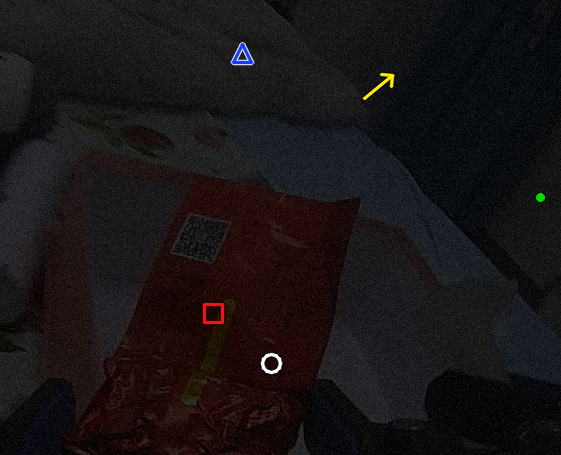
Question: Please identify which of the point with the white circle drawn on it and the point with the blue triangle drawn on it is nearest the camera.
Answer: The point with the white circle drawn on it

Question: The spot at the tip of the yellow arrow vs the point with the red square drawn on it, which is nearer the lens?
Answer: The point with the red square drawn on it

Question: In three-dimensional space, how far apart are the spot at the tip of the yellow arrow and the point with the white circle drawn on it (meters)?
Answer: 2.545 meters

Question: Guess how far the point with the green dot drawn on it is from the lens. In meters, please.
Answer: 2.407 meters

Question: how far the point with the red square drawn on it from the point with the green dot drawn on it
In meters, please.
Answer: 2.491 meters

